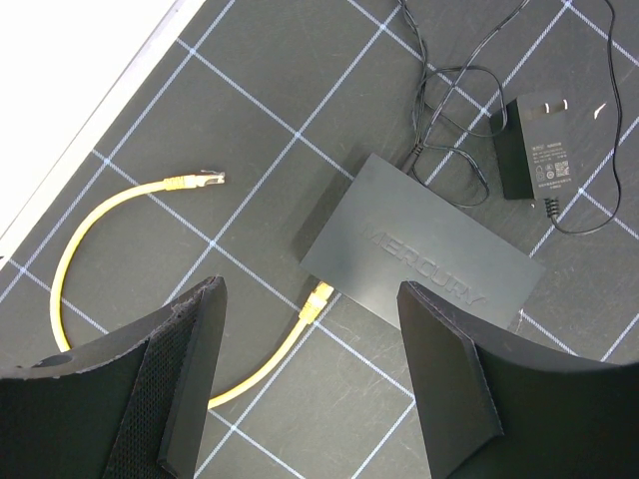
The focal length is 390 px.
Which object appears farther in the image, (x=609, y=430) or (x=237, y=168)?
(x=237, y=168)

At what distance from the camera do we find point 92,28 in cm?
28.8

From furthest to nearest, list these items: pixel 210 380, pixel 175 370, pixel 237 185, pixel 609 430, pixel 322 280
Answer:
pixel 237 185
pixel 322 280
pixel 210 380
pixel 175 370
pixel 609 430

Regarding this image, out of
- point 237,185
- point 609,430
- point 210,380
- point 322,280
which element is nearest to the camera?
point 609,430

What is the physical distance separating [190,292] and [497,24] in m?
0.320

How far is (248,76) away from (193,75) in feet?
0.139

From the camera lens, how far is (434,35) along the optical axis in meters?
0.307

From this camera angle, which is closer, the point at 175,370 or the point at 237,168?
the point at 175,370

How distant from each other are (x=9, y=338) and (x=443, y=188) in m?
0.362

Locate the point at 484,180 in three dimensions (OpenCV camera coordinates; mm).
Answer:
(129, -48, 307)

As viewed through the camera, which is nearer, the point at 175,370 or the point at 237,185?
the point at 175,370

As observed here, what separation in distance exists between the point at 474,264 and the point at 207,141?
0.735 ft

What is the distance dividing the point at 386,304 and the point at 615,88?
0.257 meters

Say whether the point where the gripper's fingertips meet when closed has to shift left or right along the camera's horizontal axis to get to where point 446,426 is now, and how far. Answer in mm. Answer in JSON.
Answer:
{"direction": "right", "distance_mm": 35}

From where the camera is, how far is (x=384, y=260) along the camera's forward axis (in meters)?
0.287

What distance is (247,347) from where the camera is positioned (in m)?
0.311

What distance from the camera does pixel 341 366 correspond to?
1.032ft

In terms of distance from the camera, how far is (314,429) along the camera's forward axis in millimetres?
316

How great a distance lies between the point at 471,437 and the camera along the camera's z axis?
8.2 centimetres

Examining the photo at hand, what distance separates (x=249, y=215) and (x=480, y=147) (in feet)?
0.629

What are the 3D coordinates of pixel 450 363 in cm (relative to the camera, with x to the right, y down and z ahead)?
(3.2, 3.0, 9.5)

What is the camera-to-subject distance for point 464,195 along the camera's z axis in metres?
0.313

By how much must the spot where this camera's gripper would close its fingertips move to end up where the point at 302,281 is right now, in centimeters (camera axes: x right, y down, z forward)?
(-1.1, 1.4, 16.1)

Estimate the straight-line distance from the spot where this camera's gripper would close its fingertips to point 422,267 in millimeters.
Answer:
160

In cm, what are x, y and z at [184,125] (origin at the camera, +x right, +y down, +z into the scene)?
(-10.6, -9.0, 30.3)

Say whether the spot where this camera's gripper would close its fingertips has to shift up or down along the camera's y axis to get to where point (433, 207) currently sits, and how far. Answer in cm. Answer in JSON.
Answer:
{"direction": "up", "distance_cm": 4.4}

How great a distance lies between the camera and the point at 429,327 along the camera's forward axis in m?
0.111
